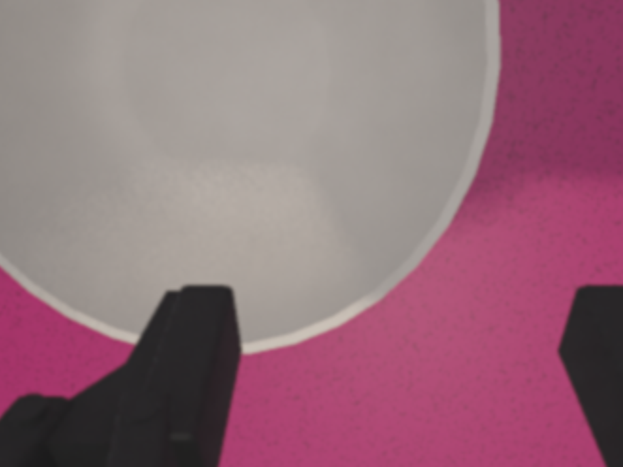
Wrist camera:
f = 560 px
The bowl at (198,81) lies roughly twelve centimetres from the fingertips.
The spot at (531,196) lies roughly ten centimetres from the fingertips.
